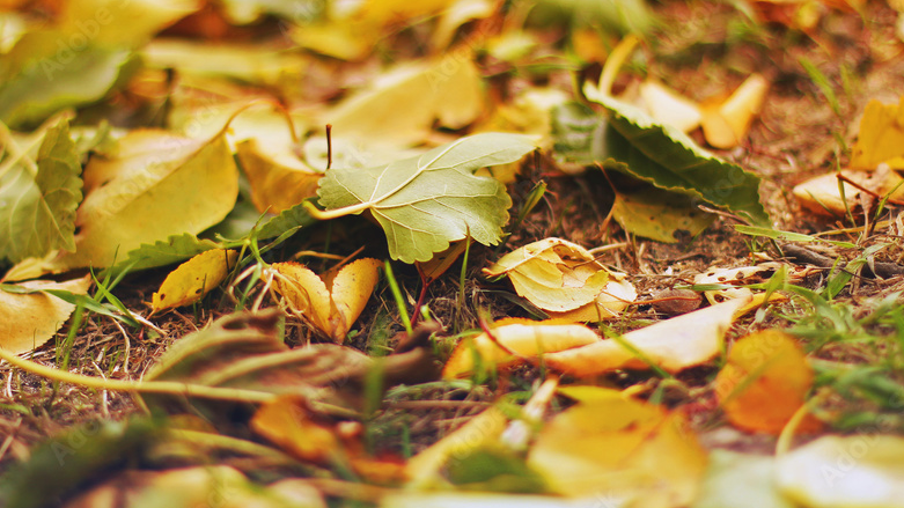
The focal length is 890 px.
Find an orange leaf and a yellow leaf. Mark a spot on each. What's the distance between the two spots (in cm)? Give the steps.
Orange leaf: at (764, 381), depth ≈ 21.9 cm
Yellow leaf: at (656, 344), depth ≈ 23.9 cm
Gap in the image plane ≈ 2.2 cm
Depth gap = 23.9 - 21.9 = 2.0 cm
Total distance = √(gap in the image plane² + depth gap²) = √(2.2² + 2.0²) = 3.0 cm
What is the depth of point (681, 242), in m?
0.298
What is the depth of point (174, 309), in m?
0.283
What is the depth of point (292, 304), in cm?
26.8
